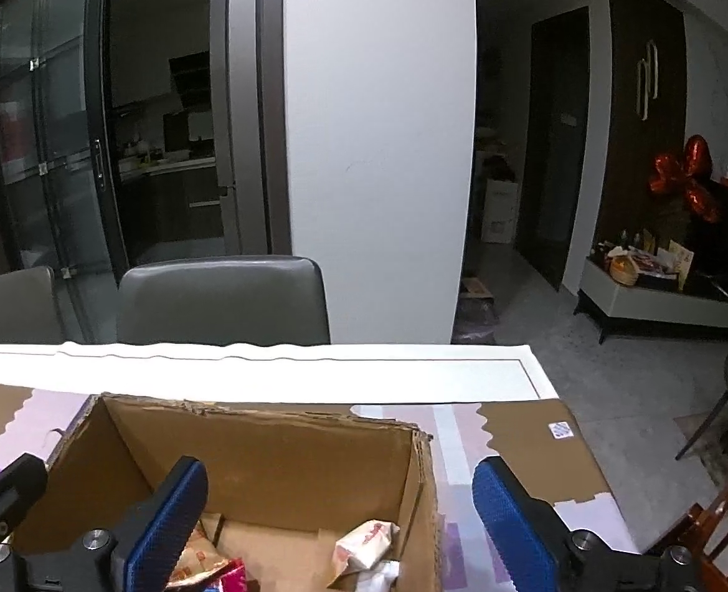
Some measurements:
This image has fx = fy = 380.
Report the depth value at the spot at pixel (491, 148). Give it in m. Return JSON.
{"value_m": 3.382}
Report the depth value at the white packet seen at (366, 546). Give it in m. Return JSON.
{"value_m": 0.236}
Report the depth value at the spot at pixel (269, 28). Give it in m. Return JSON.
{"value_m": 0.967}
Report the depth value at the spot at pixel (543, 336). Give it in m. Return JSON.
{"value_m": 2.004}
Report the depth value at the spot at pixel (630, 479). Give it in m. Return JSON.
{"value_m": 1.104}
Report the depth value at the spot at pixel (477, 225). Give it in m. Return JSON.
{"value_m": 3.380}
